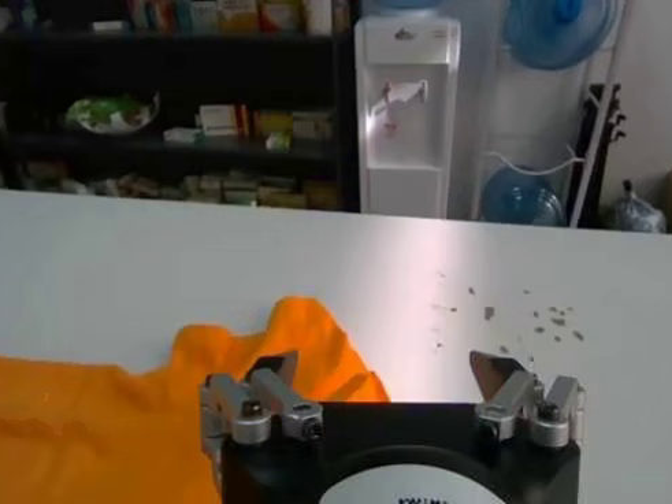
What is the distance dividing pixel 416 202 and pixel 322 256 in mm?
1093

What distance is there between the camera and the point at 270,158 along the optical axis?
159.7 cm

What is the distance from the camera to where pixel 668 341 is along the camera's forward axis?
0.330 m

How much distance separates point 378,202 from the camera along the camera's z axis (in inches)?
59.98

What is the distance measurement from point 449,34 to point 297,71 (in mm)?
668

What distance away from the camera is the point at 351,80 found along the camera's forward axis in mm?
1469

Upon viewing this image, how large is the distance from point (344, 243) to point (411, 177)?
3.395 feet

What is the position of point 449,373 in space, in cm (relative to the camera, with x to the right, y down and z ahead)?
(8.3, 8.8, 32.3)

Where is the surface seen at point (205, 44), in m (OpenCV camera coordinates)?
(-0.484, -0.775, 1.729)

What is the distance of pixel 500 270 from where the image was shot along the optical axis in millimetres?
418

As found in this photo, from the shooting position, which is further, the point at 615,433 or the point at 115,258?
the point at 115,258

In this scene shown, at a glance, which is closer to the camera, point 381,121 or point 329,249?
point 329,249

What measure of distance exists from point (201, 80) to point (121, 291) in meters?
1.579

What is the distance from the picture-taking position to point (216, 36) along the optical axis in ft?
4.871

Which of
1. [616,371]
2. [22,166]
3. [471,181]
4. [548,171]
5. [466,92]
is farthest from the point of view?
[22,166]

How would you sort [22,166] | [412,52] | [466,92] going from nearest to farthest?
[412,52] < [466,92] < [22,166]

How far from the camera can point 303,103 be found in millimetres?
1751

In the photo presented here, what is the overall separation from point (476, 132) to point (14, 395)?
5.194ft

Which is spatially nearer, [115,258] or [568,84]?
[115,258]

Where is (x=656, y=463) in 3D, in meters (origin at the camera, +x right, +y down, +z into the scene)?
(0.190, 0.125, 0.254)

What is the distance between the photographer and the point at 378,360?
13.28 inches

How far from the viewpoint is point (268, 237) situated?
494 mm

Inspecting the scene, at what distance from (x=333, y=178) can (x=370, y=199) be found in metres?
0.266
